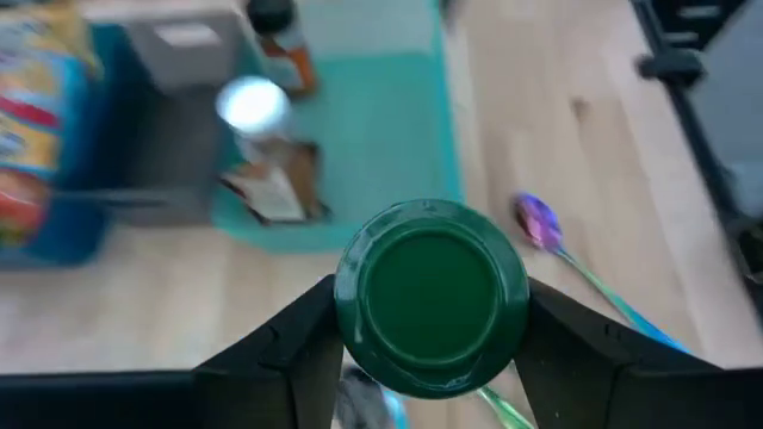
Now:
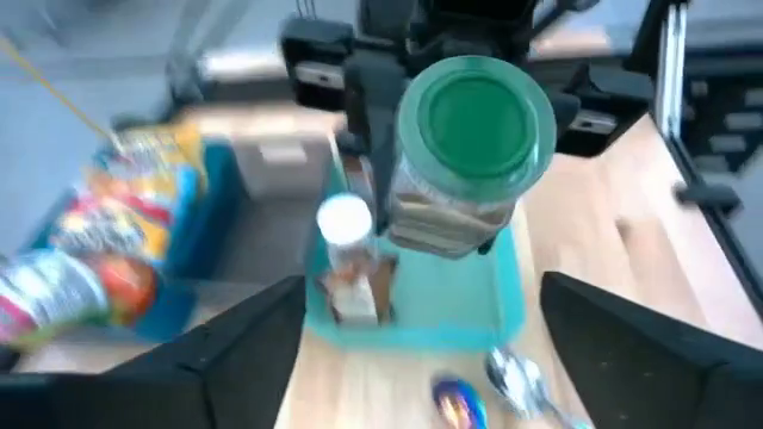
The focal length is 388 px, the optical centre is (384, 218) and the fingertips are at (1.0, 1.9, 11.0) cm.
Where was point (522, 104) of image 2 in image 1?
out of view
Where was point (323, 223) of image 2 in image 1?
[228, 109]
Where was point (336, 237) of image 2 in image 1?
[244, 125]
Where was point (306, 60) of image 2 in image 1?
out of view
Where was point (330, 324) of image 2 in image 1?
[255, 228]
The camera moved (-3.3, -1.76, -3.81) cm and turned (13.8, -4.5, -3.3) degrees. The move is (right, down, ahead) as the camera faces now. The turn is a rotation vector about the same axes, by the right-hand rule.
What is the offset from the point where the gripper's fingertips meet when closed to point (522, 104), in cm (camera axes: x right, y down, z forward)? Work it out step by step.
In image 1: out of view, so can't triangulate
Depth by eye: about 10.4 cm
Right of the camera = (x - centre x) * depth / focal length = (522 - 384) * 10.4 / 388 = 3.7 cm
Down from the camera = (y - centre y) * depth / focal length = (104 - 218) * 10.4 / 388 = -3.1 cm
Offset = (right, down, depth) - fingertips = (3.7, -3.1, 10.4) - (1.0, 1.9, 11.0) = (2.7, -5.0, -0.6) cm
Would closing now pinch that exact spot? no
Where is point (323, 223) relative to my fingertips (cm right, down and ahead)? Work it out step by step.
In image 1: (228, 109)
Lens distortion: small
Corrected for the turn = (228, 109) rotated by (-13.8, 4.5, 3.3) degrees = (271, 199)
Disparity in x = 271 - 323 = -52 px
Pixels from centre = 271 - 384 = -113 px
Depth = (focal length * move right - pixels from centre * move ahead) / disparity = (388 * (-3.3) - (-113) * (-3.81)) / (-52) = (-1280.4 - 430.53) / (-52) = -1710.93 / (-52) = 32.9 cm
Right of the camera = (x - centre x) * depth / focal length = (323 - 384) * 32.9 / 388 = -5.2 cm
Down from the camera = (y - centre y) * depth / focal length = (223 - 218) * 32.9 / 388 = 0.4 cm
Offset = (right, down, depth) - fingertips = (-5.2, 0.4, 32.9) - (1.0, 1.9, 11.0) = (-6.2, -1.5, 21.9) cm
Would closing now pinch that exact spot? no
